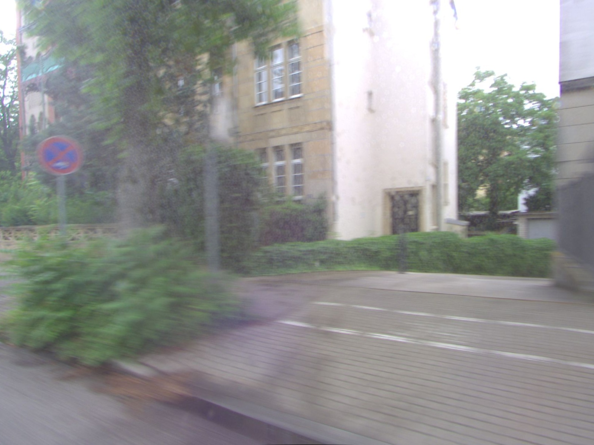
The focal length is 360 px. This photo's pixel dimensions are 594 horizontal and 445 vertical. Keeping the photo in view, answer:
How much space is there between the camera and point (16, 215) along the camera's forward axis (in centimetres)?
1445

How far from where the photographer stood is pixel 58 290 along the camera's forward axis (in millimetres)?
4906

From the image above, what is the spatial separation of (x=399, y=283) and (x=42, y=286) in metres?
6.44

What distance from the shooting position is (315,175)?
14.5 meters

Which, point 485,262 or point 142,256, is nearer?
point 142,256

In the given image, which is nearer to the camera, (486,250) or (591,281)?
(591,281)

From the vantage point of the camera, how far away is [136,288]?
187 inches

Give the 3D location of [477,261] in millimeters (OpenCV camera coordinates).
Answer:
(7147, 1495, 14235)

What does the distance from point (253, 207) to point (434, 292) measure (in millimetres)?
4621

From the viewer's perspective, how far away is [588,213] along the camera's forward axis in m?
6.48

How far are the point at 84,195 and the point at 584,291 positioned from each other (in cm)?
1366

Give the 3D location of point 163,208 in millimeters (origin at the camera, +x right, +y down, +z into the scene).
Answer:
(-5190, -502, 14343)

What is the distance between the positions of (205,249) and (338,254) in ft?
12.8

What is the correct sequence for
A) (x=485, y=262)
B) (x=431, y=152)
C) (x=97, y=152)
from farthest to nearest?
(x=431, y=152) > (x=485, y=262) > (x=97, y=152)

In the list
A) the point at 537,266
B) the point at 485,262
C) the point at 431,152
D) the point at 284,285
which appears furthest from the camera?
the point at 431,152

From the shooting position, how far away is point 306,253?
398 inches

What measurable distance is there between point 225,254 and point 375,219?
12112mm

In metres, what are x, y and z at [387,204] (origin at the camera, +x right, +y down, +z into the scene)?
(4.79, -0.93, 19.19)

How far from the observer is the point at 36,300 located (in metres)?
5.04

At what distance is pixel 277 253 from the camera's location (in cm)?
976

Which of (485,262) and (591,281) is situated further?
(485,262)

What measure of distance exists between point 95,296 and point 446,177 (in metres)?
20.2

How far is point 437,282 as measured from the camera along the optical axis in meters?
8.50
